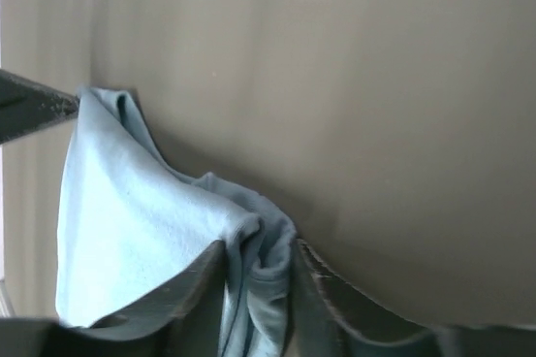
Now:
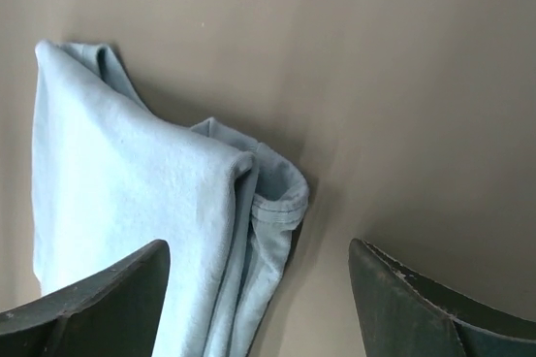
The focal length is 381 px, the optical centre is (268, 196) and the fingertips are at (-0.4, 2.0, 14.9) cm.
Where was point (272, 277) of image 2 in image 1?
[270, 351]
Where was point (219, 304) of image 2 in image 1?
out of view
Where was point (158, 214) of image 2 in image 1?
[162, 271]
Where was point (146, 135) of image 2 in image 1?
[151, 188]
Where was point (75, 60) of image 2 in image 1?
[100, 104]
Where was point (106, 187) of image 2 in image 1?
[115, 237]
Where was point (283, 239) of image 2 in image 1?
[274, 308]
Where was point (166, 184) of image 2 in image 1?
[173, 241]
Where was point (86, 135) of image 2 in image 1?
[99, 182]
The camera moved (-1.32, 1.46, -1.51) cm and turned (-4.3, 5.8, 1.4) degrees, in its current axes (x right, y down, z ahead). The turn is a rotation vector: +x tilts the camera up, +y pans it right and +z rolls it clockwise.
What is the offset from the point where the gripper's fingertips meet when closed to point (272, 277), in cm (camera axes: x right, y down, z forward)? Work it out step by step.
In image 1: (270, 351)
Lens distortion: small
Without the rotation = (270, 351) rotated by (4.3, -5.8, -1.4) degrees = (235, 320)
Disparity in y = 320 − 277 = 43 px
Pixels from centre = 320 − 196 = 124 px
Depth = (focal length × move down − pixels from centre × move ahead) / disparity = (381 × 1.46 − 124 × (-1.51)) / 43 = (556.26 − (-187.24)) / 43 = 743.5 / 43 = 17.3 cm
Right of the camera = (x − centre x) × depth / focal length = (272 − 268) × 17.3 / 381 = 0.2 cm
Down from the camera = (y − centre y) × depth / focal length = (277 − 196) × 17.3 / 381 = 3.7 cm
From the fingertips = (right, down, depth) − fingertips = (0.2, 3.7, 17.3) − (-0.4, 2.0, 14.9) = (0.6, 1.7, 2.4) cm
Between the fingers? no
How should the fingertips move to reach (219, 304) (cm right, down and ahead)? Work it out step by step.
In image 1: out of view, so can't triangulate
Depth ≈ 17.4 cm
Right of the camera = (x − centre x) × depth / focal length = (219 − 268) × 17.4 / 381 = -2.2 cm
Down from the camera = (y − centre y) × depth / focal length = (304 − 196) × 17.4 / 381 = 4.9 cm
From the fingertips = (right, down, depth) − fingertips = (-2.2, 4.9, 17.4) − (-0.4, 2.0, 14.9) = (-1.8, 2.9, 2.5) cm
Between the fingers? no
